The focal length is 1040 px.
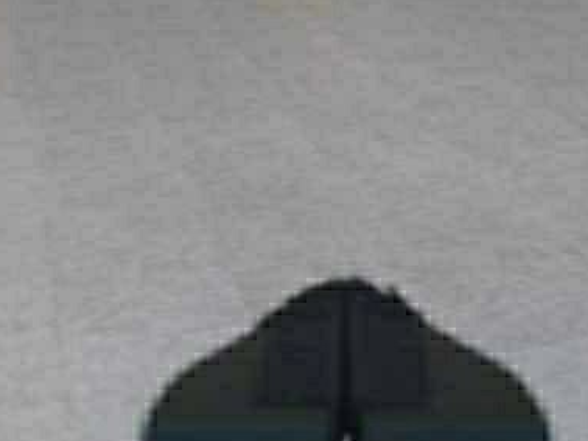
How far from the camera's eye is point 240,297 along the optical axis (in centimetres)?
228.7

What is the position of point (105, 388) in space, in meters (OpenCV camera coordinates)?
(-0.368, 0.330, 2.024)

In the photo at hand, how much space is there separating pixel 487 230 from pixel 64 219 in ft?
3.498

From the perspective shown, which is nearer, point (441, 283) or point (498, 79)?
point (441, 283)

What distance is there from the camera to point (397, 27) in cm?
397.0

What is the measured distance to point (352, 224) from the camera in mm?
2558

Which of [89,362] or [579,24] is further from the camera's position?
[579,24]

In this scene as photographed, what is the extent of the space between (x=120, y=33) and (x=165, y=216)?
1575mm

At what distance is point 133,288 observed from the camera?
2.351 meters

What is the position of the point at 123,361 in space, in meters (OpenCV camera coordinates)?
(-0.344, 0.285, 2.099)

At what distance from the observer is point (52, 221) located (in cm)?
265.6

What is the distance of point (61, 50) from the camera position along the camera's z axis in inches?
151.85

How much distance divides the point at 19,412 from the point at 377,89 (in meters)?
1.806

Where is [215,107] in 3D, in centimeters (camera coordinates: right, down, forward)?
(-24.7, -35.6, 329.3)

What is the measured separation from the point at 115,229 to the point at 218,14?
5.946 ft

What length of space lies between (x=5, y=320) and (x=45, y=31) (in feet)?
6.807

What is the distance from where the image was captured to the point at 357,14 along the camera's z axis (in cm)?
413.1

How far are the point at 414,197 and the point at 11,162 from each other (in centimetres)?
116.1

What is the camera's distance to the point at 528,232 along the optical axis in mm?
2483

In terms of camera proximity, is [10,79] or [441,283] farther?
[10,79]

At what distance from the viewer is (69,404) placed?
1.986 meters
